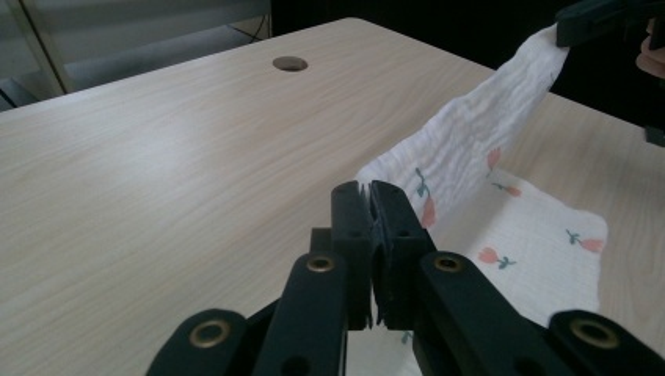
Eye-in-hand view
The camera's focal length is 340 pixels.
Looking at this photo, is the surface at (199, 290) farther from the camera than the surface at (69, 115)? Return a boolean. -> False
What depth does the camera see the surface at (537, 196) at? -> 32.6 centimeters.
If I'm looking through this camera, how far away is the surface at (424, 69)? -> 50.6 centimeters.
Is the surface at (618, 209) nearer to the camera than the surface at (135, 359), or the other way round? -> The surface at (135, 359).
Tell me the distance from the viewpoint to the surface at (327, 328). -> 5.4 centimeters.
Distance from the surface at (135, 359) to the surface at (537, 196)? -> 34.8 centimeters.
